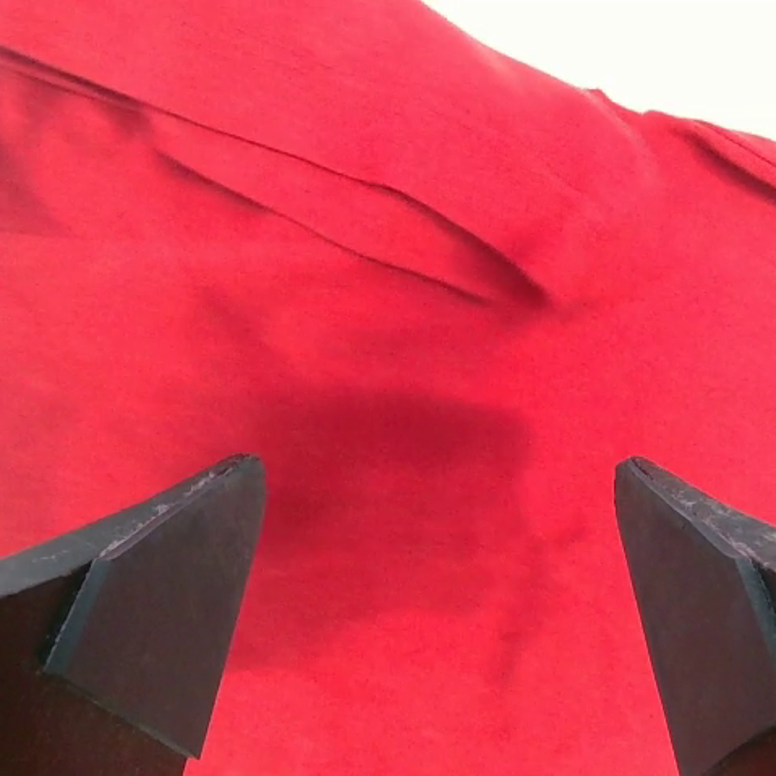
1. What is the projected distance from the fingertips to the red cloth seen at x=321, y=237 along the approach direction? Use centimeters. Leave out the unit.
5.6
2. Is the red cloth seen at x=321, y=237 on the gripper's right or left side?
left
